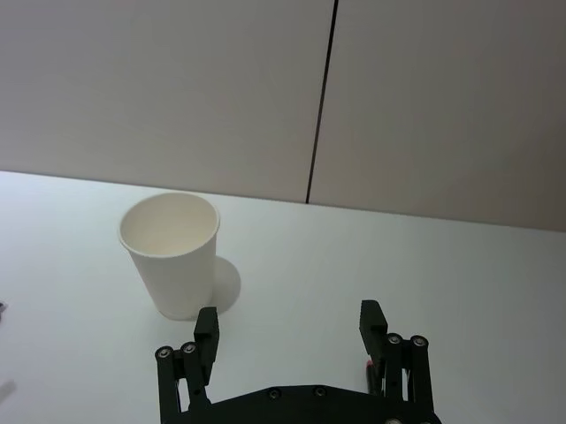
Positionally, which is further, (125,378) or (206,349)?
(125,378)

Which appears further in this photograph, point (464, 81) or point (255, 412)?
point (464, 81)

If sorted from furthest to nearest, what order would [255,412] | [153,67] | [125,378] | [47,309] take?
[153,67] → [47,309] → [125,378] → [255,412]

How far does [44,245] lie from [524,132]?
60.0cm

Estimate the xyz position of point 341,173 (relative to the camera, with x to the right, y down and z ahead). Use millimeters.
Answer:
(83, -54, 477)

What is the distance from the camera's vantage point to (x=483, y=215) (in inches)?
19.72

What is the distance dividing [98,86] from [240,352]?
358 millimetres

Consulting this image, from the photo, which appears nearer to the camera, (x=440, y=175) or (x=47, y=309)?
(x=47, y=309)

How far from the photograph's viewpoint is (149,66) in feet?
1.327

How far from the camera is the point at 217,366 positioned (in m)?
0.333

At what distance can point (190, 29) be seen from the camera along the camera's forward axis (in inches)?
14.66

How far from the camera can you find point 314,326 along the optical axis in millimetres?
371

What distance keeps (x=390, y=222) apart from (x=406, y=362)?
0.375 metres

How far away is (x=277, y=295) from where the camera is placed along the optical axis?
0.397 m

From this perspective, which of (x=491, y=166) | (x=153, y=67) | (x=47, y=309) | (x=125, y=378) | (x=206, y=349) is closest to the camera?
(x=206, y=349)

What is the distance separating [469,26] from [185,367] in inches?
15.39

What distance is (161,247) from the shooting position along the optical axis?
35.5 centimetres

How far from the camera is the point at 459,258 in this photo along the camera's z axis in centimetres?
45.8

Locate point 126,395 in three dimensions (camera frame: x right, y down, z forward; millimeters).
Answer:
(-139, 164, 310)

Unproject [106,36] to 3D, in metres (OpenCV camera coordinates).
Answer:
(-0.195, -0.197, 0.386)

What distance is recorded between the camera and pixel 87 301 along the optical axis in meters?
0.378

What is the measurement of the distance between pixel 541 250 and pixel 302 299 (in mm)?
348

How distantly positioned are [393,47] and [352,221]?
0.230 meters
